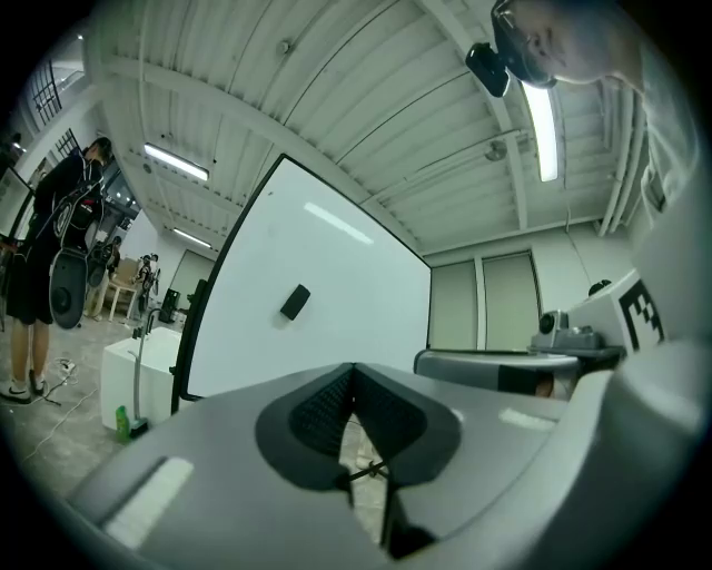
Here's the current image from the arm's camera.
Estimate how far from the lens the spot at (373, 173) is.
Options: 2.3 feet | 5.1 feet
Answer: 5.1 feet
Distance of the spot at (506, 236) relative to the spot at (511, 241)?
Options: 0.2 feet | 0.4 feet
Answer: 0.4 feet
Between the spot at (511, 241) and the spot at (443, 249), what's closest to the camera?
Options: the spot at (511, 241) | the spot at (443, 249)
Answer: the spot at (511, 241)
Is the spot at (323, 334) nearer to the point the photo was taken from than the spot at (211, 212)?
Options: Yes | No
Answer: Yes
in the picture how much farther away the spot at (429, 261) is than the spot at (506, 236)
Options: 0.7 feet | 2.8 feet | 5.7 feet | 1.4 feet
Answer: 2.8 feet
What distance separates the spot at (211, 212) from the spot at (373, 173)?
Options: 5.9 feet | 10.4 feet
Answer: 10.4 feet
